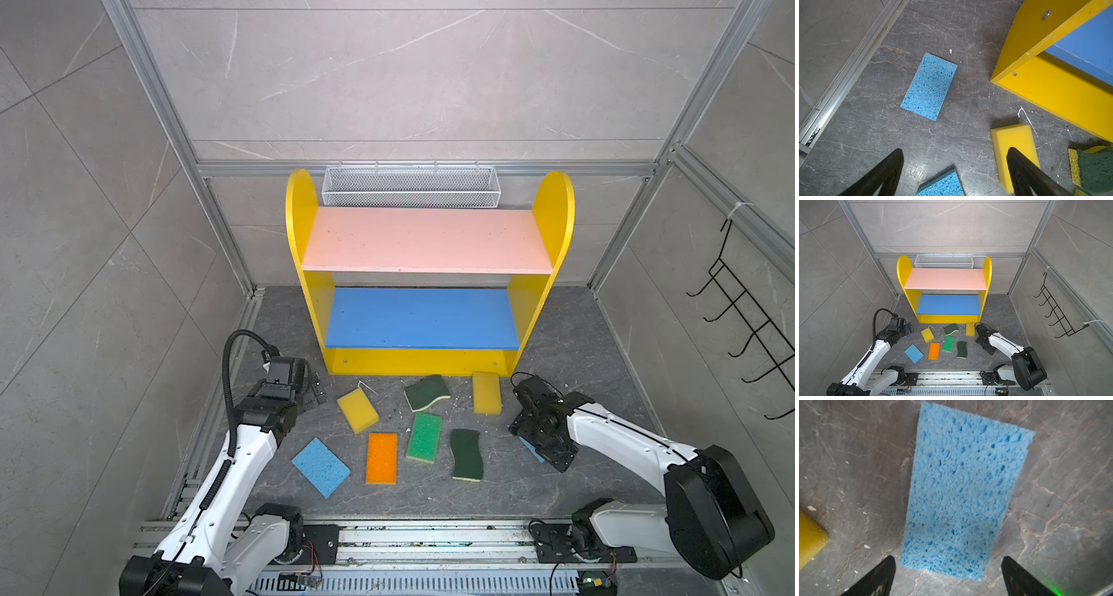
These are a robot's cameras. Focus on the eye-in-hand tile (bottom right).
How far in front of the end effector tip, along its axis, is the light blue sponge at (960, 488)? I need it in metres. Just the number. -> 0.017
